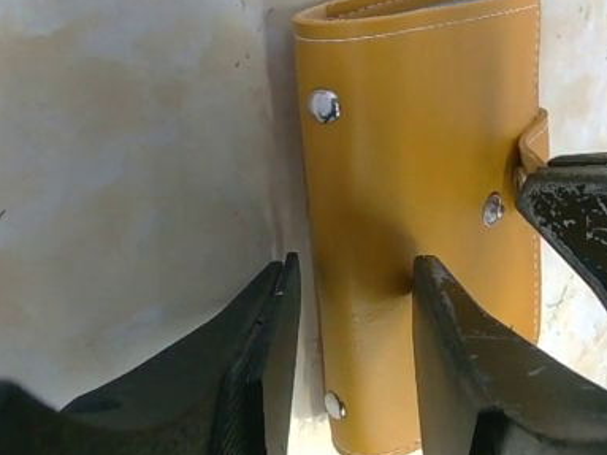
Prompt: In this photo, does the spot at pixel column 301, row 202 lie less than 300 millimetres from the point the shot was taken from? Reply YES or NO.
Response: YES.

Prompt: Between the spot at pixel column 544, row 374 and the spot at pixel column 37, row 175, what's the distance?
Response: 84 millimetres.

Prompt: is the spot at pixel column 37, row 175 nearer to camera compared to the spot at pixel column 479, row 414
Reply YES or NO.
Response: NO.

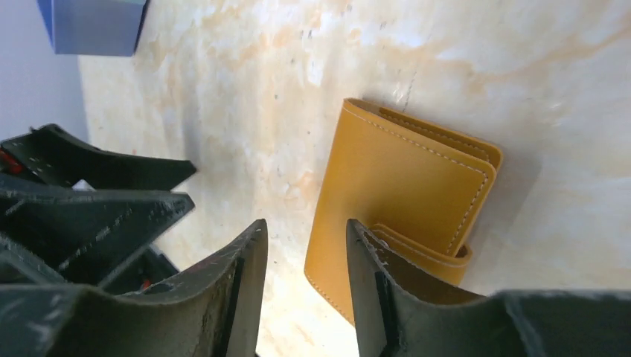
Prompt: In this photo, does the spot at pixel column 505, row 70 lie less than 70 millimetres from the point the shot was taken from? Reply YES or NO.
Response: NO.

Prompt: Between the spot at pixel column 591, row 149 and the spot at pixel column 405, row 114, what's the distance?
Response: 68 millimetres.

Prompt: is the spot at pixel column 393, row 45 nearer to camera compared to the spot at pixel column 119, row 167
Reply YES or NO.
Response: YES.

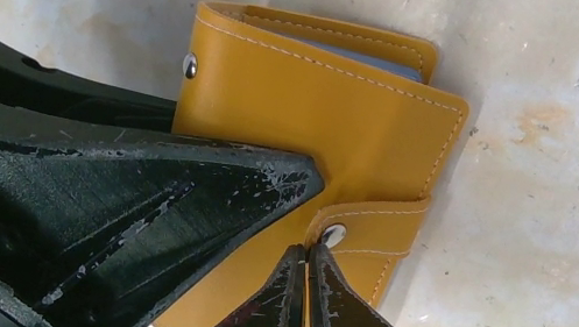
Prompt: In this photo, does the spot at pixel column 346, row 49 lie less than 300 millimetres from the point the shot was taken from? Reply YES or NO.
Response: YES.

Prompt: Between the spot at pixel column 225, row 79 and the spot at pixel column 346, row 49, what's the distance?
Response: 39 millimetres.

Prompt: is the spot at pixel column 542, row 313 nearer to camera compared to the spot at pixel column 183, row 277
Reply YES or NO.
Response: NO.

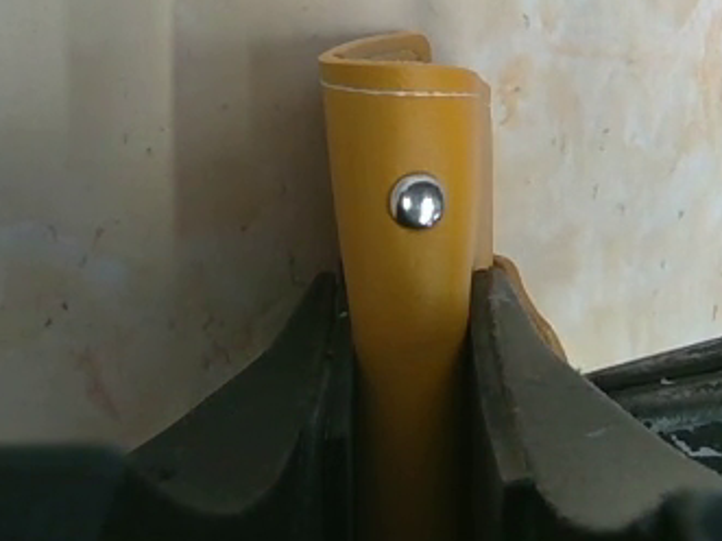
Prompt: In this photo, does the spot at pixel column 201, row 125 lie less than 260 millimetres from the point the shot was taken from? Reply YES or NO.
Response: YES.

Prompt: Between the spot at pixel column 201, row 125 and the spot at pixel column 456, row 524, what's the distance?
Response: 64 millimetres.

